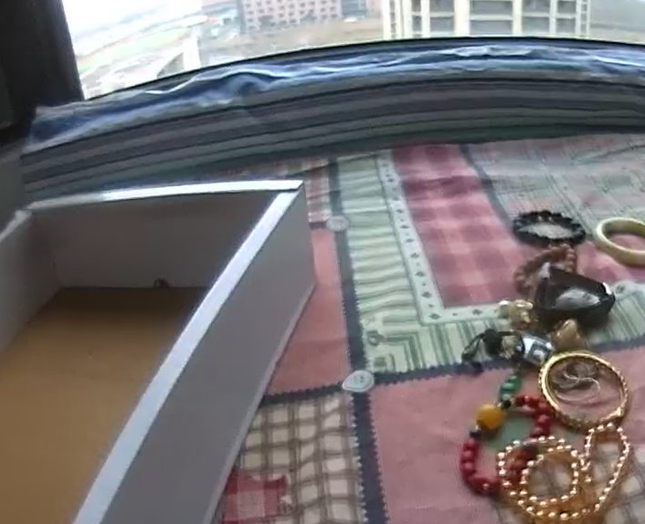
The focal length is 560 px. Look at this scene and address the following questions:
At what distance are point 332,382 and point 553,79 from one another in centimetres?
56.4

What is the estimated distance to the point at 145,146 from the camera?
29.59 inches

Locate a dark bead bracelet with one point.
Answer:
[550, 228]

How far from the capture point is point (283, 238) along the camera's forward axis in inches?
17.13

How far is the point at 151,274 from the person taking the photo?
1.788 ft

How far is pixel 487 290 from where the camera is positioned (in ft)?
1.545

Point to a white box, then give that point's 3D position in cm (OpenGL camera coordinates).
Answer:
(248, 331), at (-5.0, -4.5, -37.6)

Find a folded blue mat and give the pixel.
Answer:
(413, 94)

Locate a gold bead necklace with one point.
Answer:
(564,482)

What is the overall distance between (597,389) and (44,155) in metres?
0.766

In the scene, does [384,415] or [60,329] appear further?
[60,329]

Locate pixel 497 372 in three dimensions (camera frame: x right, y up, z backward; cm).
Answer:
(12.5, -7.8, -38.5)

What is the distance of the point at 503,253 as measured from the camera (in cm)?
52.1

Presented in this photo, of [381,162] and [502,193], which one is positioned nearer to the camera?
[502,193]

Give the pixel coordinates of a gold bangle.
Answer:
(584,386)

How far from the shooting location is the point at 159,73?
0.871 metres

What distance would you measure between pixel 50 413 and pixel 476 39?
754 millimetres

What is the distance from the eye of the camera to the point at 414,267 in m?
0.514

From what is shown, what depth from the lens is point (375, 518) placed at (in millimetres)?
298

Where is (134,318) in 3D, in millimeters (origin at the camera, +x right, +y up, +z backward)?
(-178, -45, -513)

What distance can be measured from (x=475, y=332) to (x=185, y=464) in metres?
0.244

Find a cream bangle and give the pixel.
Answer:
[632, 242]
